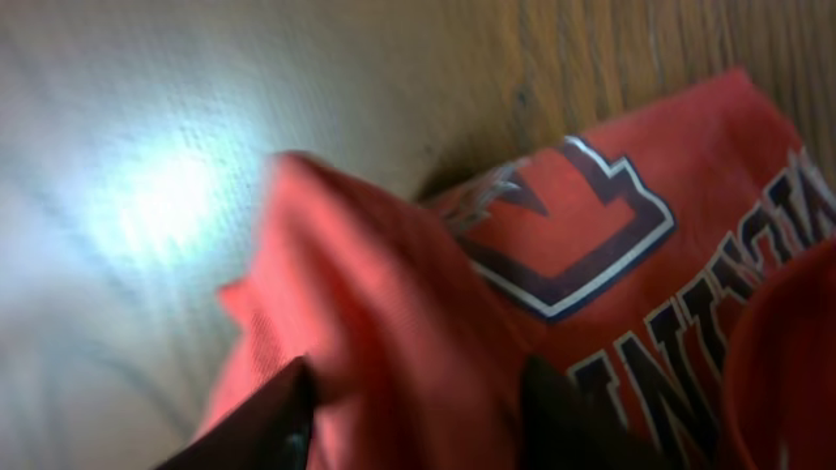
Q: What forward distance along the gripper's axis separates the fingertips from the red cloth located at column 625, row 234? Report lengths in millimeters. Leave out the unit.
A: 41
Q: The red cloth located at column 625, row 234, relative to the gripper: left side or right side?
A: right
